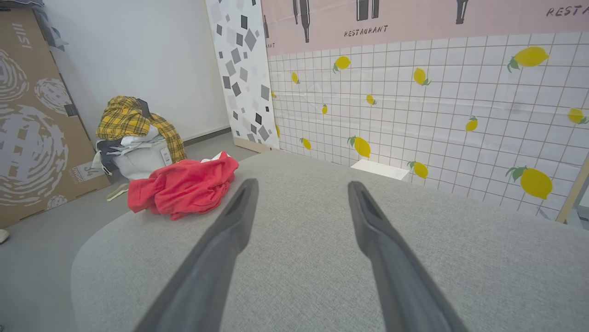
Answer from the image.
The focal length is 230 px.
the spot at pixel <516, 15> depth from viewpoint: 55.9 cm.
the spot at pixel <547, 106> depth from viewpoint: 57.8 cm.
the spot at pixel <405, 68> depth from viewpoint: 79.0 cm.
the spot at pixel <275, 214> depth from viewpoint: 37.7 cm.
the spot at pixel <257, 94> depth from viewpoint: 138.4 cm.
the spot at pixel <278, 81> depth from viewpoint: 122.6 cm.
direct distance the spot at pixel <278, 81>–the spot at pixel <275, 214>: 100.0 cm.
the spot at pixel <391, 210> z distance from camera: 35.7 cm.
